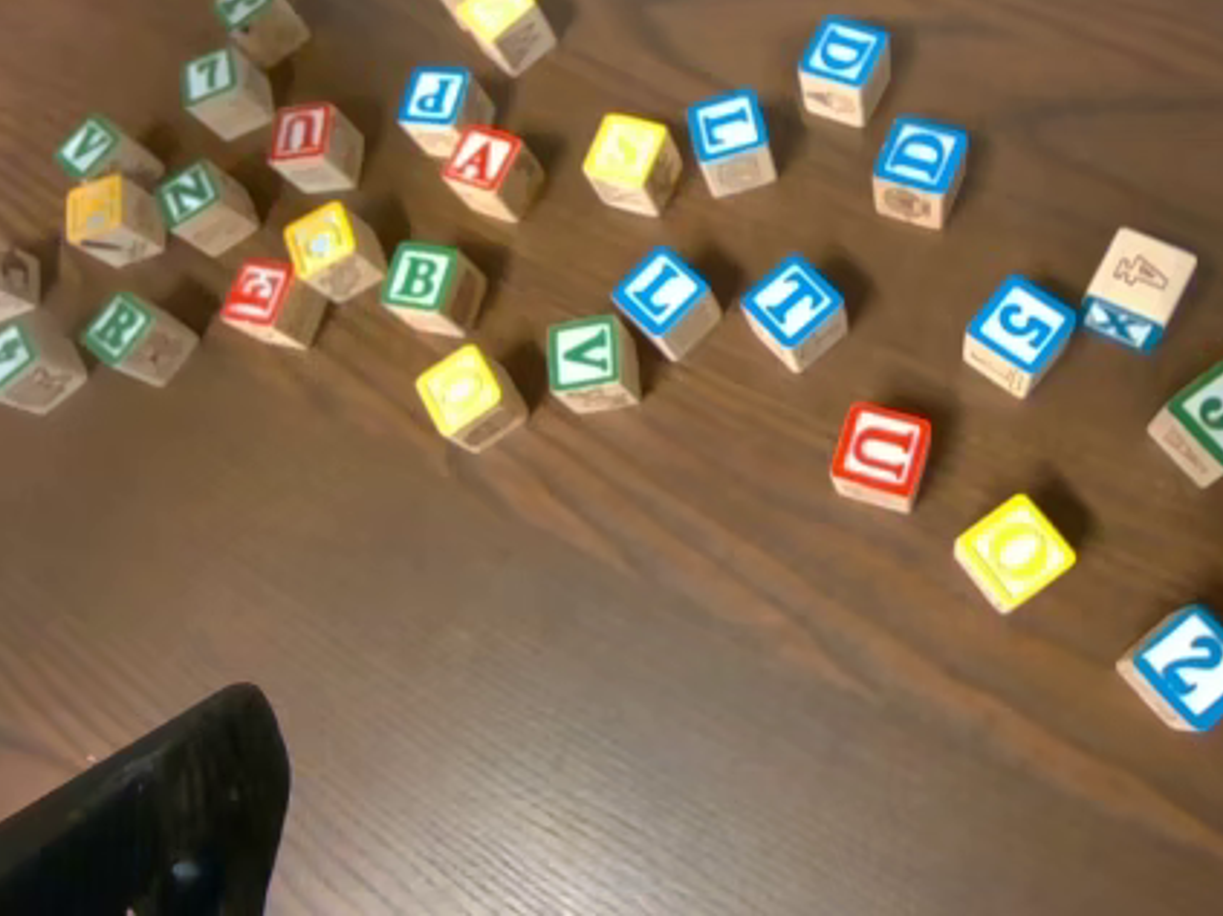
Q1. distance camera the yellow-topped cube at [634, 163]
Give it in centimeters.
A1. 40.0 cm.

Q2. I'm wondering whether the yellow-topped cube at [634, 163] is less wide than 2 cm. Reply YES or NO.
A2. NO.

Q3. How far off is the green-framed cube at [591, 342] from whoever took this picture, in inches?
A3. 14.9 in.

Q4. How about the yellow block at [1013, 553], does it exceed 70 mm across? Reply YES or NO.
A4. NO.

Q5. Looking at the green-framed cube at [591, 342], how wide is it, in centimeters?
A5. 3.4 cm.

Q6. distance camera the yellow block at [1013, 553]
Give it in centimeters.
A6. 32.2 cm.

